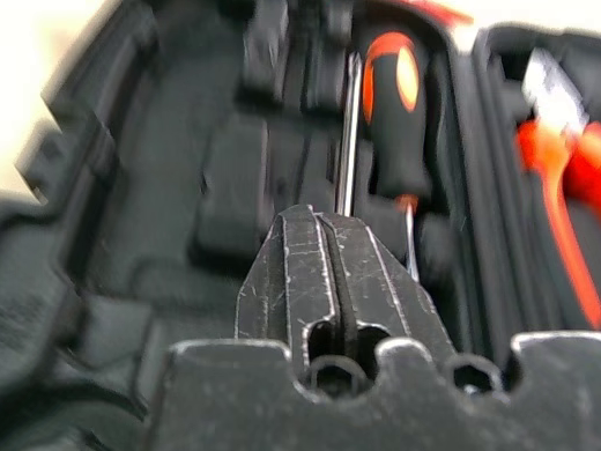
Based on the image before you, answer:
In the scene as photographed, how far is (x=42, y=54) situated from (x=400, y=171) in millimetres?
163

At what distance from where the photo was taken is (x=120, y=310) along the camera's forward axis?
4.80 inches

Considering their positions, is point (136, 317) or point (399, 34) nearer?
point (136, 317)

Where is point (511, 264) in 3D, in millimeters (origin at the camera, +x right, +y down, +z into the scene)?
(65, 12, 143)

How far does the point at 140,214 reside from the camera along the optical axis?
15.0 cm

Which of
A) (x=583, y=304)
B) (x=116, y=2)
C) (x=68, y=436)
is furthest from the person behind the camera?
(x=116, y=2)

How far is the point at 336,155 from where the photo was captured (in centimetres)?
16.9

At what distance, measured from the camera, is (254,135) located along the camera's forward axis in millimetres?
160

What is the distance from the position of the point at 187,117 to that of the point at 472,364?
0.497ft

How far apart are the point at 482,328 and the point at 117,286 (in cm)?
10.6

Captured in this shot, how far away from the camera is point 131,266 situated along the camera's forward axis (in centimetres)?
14.0

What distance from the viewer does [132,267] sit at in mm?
139

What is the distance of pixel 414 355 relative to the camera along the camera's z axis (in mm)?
52

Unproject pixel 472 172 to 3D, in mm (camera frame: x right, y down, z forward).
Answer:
(58, -18, 157)

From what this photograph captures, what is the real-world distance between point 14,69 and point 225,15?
3.79 inches

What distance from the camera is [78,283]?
5.00 inches

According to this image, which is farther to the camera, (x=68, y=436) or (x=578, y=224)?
(x=578, y=224)

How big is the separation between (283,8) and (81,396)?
175mm

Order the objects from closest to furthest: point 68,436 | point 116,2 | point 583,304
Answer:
point 68,436
point 583,304
point 116,2

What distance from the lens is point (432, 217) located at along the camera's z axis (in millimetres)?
155

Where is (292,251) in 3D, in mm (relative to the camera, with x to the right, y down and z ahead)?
(-1, 4, 75)

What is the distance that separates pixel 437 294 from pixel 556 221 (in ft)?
0.17

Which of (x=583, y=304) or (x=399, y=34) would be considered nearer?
(x=583, y=304)
